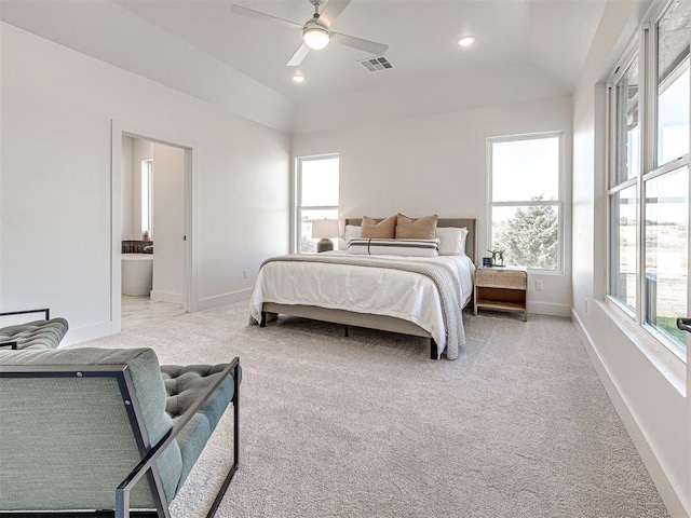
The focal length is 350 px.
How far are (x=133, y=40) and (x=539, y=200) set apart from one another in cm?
477

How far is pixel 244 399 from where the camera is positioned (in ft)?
6.91

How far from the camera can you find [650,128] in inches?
71.7

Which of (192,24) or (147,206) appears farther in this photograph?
(147,206)

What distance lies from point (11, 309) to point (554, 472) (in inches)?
149

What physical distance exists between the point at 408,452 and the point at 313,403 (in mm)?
671

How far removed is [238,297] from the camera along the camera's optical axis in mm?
5129

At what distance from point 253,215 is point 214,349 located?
2722mm

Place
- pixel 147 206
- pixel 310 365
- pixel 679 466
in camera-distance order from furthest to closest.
pixel 147 206 > pixel 310 365 > pixel 679 466

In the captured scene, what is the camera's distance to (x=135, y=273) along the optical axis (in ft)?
18.2

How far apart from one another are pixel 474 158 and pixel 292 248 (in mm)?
3226

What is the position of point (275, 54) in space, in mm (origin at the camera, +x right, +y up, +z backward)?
(-788, 2316, -3988)

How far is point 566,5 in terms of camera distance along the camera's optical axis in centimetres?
274

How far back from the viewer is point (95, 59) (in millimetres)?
3275

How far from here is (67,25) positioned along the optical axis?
295cm

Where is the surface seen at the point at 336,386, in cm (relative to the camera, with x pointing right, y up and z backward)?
(-6, -83, -230)

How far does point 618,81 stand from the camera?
8.49ft

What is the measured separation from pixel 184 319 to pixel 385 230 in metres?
2.72

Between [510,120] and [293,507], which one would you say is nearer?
[293,507]

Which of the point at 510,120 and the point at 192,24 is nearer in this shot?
the point at 192,24

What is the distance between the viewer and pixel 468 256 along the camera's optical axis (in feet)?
15.3

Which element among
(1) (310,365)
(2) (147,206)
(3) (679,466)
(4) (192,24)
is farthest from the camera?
(2) (147,206)

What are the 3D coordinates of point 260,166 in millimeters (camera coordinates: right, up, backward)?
(-1303, 1419, -5418)
